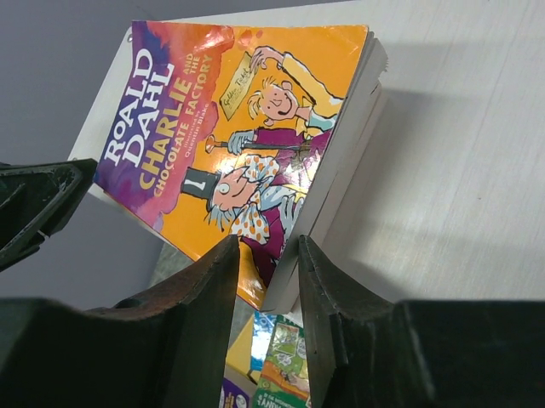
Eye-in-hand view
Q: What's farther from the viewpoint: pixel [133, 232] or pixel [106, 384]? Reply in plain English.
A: Farther: pixel [133, 232]
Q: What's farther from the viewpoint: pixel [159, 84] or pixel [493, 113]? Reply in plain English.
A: Farther: pixel [159, 84]
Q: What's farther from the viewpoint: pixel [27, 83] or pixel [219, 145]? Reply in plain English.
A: Farther: pixel [27, 83]
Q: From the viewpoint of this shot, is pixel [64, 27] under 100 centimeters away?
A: Yes.
